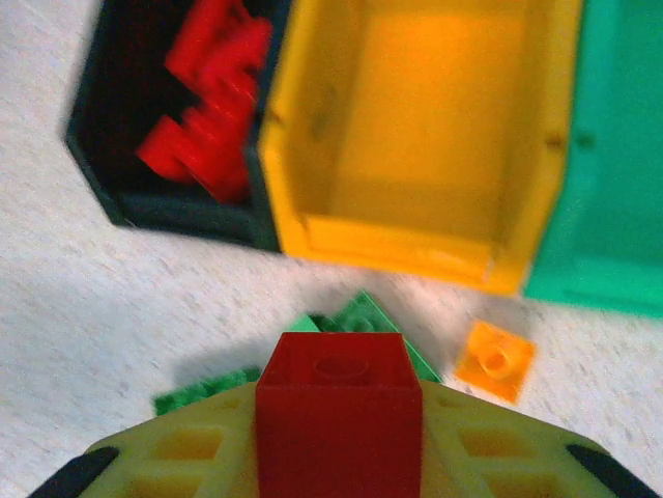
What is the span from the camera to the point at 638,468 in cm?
19.4

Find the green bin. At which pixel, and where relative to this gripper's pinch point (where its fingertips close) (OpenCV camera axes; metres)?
[611, 249], offset (0.142, -0.036, 0.114)

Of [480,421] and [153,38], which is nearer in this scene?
[480,421]

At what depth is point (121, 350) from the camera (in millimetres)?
278

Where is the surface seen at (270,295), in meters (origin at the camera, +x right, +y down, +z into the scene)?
(-0.039, 0.026, 0.256)

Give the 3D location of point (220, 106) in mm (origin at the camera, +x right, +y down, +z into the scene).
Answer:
(-66, -85, 234)

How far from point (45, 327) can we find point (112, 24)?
0.711 feet

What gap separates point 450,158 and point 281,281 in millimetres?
126

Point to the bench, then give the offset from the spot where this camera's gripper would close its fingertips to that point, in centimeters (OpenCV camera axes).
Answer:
[93, 342], offset (-17.1, 2.9, 19.2)

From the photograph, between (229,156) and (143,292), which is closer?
(229,156)

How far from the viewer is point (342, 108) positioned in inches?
9.54

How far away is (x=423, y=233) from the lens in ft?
0.625

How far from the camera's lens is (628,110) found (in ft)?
0.701

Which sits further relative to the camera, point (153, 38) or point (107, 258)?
point (107, 258)

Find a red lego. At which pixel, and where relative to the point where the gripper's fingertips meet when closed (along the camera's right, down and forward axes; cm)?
[339, 399], offset (0.0, -0.8, -1.9)

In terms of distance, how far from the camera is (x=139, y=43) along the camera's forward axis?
24.3cm

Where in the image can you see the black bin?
[186, 223]

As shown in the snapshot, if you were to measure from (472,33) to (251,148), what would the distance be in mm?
160

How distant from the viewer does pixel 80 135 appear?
217mm

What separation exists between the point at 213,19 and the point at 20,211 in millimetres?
219

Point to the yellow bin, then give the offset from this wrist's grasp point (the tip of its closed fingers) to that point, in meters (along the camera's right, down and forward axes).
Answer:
(394, 254), offset (0.029, -0.034, 0.108)

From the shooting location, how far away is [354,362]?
0.288 ft
